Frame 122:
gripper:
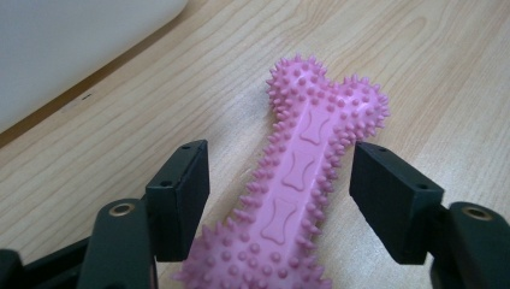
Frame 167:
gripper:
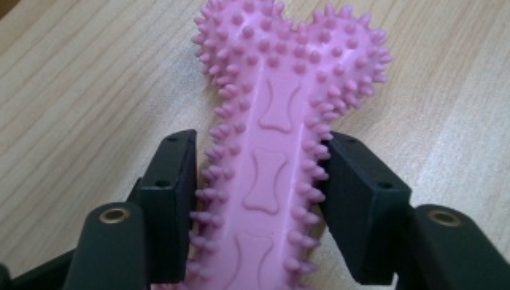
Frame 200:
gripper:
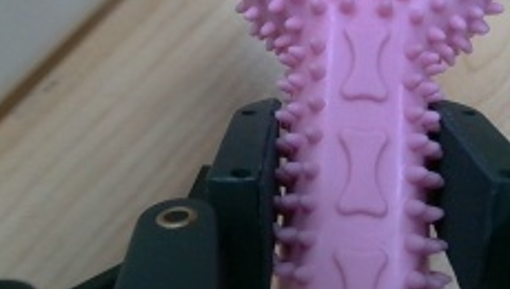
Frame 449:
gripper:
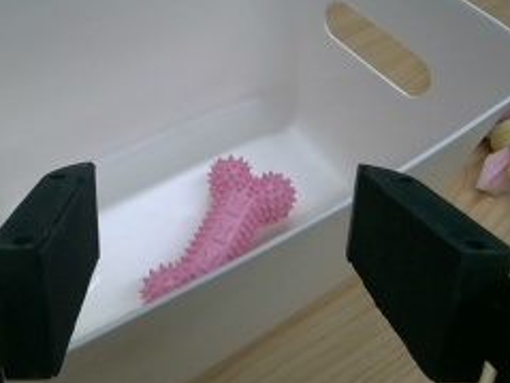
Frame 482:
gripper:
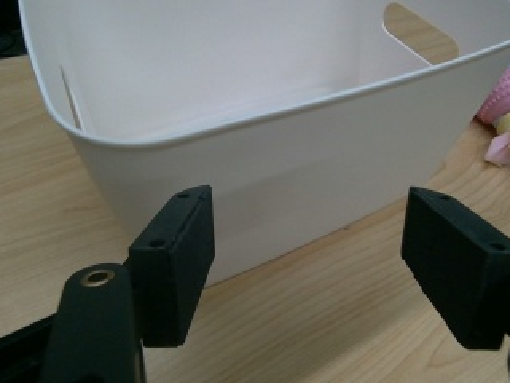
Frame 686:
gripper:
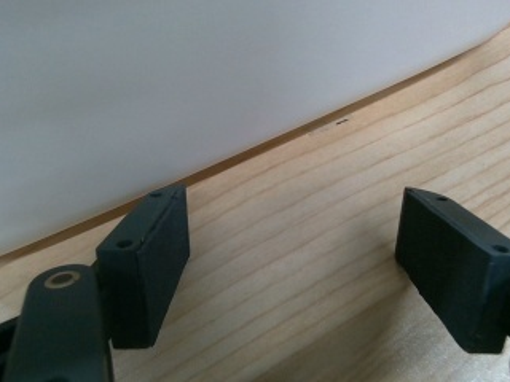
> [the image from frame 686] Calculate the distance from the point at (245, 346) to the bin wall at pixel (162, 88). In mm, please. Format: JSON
{"value_mm": 70}
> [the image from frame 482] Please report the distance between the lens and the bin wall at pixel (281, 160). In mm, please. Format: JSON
{"value_mm": 151}
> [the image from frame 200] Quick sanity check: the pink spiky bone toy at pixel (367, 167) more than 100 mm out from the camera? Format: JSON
{"value": false}
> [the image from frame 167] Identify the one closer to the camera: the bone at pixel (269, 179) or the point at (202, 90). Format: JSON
{"value": "bone at pixel (269, 179)"}
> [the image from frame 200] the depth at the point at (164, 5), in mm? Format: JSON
{"value_mm": 166}
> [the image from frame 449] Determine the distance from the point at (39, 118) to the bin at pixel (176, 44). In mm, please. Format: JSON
{"value_mm": 101}
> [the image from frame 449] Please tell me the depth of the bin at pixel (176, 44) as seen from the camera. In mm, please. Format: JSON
{"value_mm": 299}
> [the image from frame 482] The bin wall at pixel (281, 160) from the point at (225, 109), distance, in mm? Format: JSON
{"value_mm": 199}
